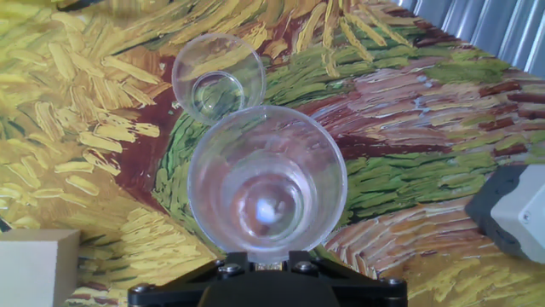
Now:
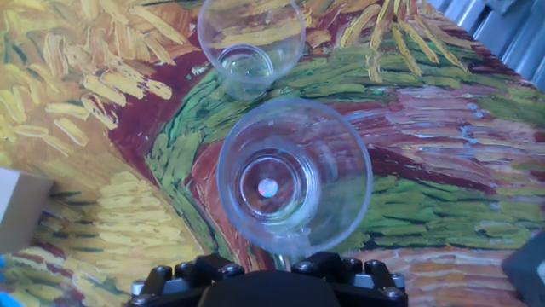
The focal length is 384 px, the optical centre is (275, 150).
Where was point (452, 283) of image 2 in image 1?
[426, 233]
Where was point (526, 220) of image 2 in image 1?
[480, 167]
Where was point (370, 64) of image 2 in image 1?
[326, 62]
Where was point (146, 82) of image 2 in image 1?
[134, 126]
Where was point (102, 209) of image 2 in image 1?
[127, 244]
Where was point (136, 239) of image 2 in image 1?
[161, 261]
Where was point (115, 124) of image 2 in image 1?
[118, 170]
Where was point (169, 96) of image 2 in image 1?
[157, 134]
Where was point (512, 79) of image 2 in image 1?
[454, 45]
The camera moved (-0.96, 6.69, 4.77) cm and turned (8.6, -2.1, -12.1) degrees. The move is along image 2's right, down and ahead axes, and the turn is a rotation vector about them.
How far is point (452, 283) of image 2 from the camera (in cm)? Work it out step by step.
Same point in image 1: (426, 233)
Lens distortion: small
Without the rotation = (426, 233) rotated by (-8.6, 2.1, 12.1) degrees = (422, 331)
Shift in y = 331 − 283 = 48 px
Pixels from centre = 331 − 150 = 181 px
Depth = (focal length × move down − pixels from centre × move ahead) ÷ shift = (384 × 6.69 − 181 × 4.77) ÷ 48 = (2568.96 − 863.37) ÷ 48 = 1705.59 ÷ 48 = 35.5 cm
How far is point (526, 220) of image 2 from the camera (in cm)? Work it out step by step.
Same point in image 1: (480, 167)
Lens distortion: small
Without the rotation = (480, 167) rotated by (-8.6, 2.1, 12.1) degrees = (489, 273)
Shift in y = 273 − 220 = 53 px
Pixels from centre = 273 − 150 = 123 px
Depth = (focal length × move down − pixels from centre × move ahead) ÷ shift = (384 × 6.69 − 123 × 4.77) ÷ 53 = (2568.96 − 586.71) ÷ 53 = 1982.25 ÷ 53 = 37.4 cm
